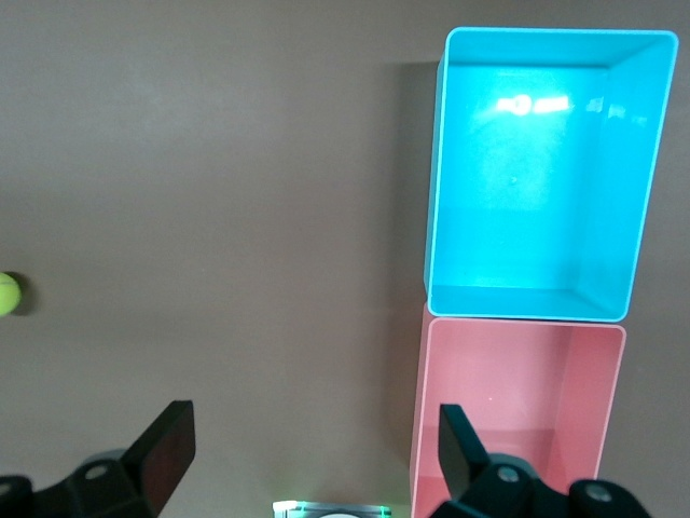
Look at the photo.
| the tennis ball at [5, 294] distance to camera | 585 mm |
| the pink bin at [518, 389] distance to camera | 626 mm |
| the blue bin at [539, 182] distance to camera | 563 mm |
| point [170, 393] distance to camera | 650 mm |
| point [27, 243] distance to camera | 602 mm |
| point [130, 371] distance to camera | 644 mm |
